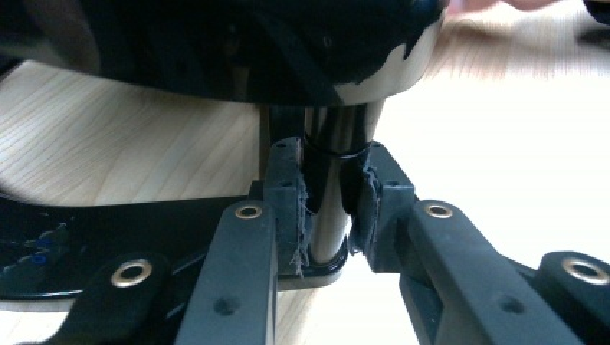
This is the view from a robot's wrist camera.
I'd like the distance from the camera to the spot at pixel x=354, y=263. Reply in plain English. Answer: From the look of it, the spot at pixel x=354, y=263 is 13.3 centimetres from the camera.
Depth-wise, the spot at pixel x=258, y=128 or the spot at pixel x=148, y=239: which comes first? Reply in plain English. Answer: Between the spot at pixel x=148, y=239 and the spot at pixel x=258, y=128, the nearer to the camera turns out to be the spot at pixel x=148, y=239.
Estimate depth: the spot at pixel x=485, y=55. Reply in plain English. Answer: Looking through the camera, the spot at pixel x=485, y=55 is about 23.2 centimetres away.
Which of the spot at pixel x=16, y=206 and the spot at pixel x=481, y=247 is at the front, depth-wise? Reply in plain English. Answer: Measured from the camera, the closer of the spot at pixel x=16, y=206 and the spot at pixel x=481, y=247 is the spot at pixel x=481, y=247.
Looking at this photo, what's the depth of the spot at pixel x=452, y=158? Reply in plain English. Answer: Looking through the camera, the spot at pixel x=452, y=158 is about 17.1 centimetres away.
